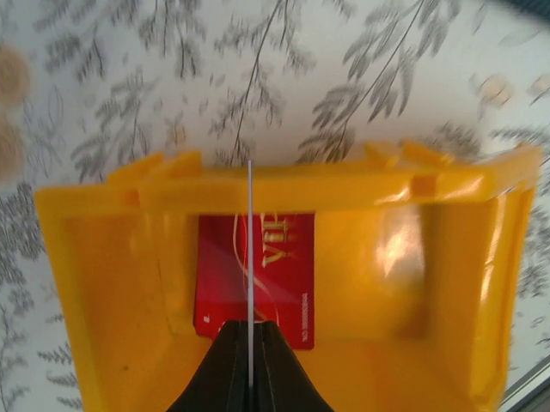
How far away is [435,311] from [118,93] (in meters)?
0.195

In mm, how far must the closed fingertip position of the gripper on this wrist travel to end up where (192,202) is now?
44

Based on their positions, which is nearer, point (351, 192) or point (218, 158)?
point (351, 192)

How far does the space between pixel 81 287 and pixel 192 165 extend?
0.075m

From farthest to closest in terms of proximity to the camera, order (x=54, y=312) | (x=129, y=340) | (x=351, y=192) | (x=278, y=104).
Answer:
(x=54, y=312) > (x=278, y=104) > (x=129, y=340) > (x=351, y=192)

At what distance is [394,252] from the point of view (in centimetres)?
19.4

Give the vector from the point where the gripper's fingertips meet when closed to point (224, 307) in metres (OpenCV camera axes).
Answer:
(-0.020, 0.018, 0.096)

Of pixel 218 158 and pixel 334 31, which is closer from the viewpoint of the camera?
pixel 334 31

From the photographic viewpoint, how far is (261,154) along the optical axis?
187 mm

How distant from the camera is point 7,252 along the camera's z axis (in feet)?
0.705

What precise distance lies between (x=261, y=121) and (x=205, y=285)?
8.7cm

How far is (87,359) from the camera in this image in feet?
0.440

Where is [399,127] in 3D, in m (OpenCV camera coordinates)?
(0.058, -0.037, 0.179)

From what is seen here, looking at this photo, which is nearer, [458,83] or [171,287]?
[458,83]

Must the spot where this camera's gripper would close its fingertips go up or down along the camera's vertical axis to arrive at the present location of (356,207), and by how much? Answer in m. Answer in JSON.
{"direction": "up", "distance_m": 0.034}

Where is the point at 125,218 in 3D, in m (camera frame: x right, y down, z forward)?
(-0.063, 0.005, 0.152)

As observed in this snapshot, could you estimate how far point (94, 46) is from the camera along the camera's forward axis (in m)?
0.177

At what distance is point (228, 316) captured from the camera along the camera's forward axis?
0.627ft

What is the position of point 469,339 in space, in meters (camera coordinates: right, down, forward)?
(0.082, 0.056, 0.163)

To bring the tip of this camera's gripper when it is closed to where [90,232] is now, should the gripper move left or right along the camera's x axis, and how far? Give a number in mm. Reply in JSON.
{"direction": "left", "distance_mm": 61}

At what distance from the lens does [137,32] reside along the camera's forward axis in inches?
6.84

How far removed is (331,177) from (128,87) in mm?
126

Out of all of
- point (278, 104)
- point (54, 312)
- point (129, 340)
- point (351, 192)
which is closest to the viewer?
point (351, 192)

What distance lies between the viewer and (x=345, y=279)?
7.83 inches

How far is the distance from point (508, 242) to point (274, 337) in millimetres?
117

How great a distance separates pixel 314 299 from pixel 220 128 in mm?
103

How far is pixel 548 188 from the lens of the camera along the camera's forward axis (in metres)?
0.182
